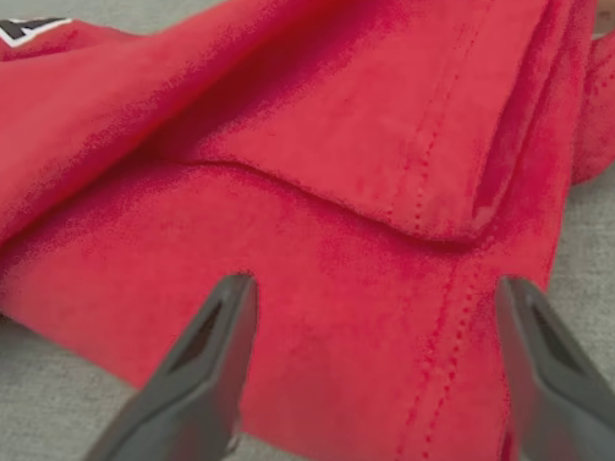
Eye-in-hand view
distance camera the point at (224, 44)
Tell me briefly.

13.9 centimeters, roughly.

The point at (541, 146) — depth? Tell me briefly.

Depth: 11.4 centimeters.

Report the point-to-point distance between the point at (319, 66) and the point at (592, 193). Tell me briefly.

Looks like 6.8 centimeters.

